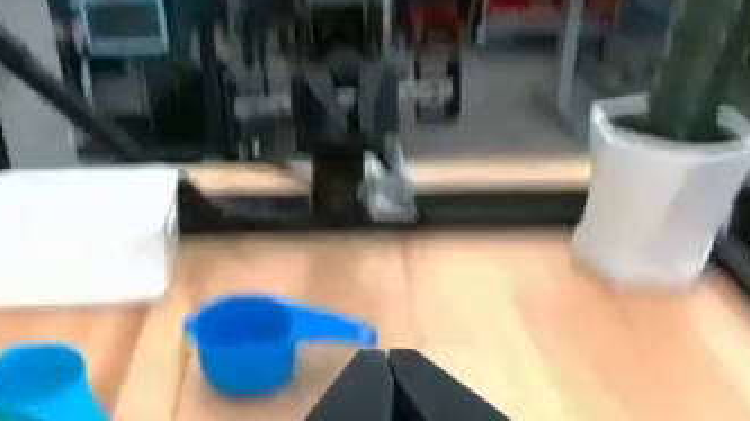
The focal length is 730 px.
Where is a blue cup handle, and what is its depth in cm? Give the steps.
Location: (320, 327)
Edges: (290, 321), (376, 338)
Size in pixels = √((376 − 290)² + (338 − 321)²) = 88 px
True size ≈ 6.6 cm
Distance from the camera = focal length × true size ÷ size in pixels = 730 × 6.6 ÷ 88 = 54.8 cm
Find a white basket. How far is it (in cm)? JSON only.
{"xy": [61, 235], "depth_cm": 64.8}
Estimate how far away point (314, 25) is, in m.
0.563
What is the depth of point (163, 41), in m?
2.591
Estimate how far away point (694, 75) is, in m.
0.574
